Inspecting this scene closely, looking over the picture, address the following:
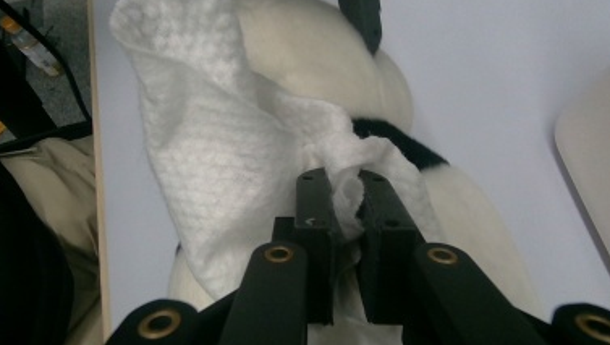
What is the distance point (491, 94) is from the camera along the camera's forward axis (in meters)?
0.275

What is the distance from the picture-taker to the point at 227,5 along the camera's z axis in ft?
0.300

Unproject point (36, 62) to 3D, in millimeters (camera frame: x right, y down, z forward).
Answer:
(-796, -327, 1031)

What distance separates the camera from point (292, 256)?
0.227 ft

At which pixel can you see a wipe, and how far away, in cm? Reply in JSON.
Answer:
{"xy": [206, 140], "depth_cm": 9.9}

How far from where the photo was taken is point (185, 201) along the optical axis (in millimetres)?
101

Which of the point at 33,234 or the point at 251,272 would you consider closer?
the point at 251,272

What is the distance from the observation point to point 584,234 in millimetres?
231

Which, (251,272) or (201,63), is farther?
(201,63)

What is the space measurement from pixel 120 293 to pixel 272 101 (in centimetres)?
16.5

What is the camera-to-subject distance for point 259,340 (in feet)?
0.162

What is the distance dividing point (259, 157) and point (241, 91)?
20 mm

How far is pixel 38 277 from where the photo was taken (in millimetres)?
298

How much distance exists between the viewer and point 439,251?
0.071 m

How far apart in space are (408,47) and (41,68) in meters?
1.191

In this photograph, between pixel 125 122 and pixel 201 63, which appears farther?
pixel 125 122

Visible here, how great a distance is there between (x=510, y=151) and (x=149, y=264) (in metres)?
0.262

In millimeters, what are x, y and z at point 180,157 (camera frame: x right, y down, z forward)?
(-35, -4, 100)
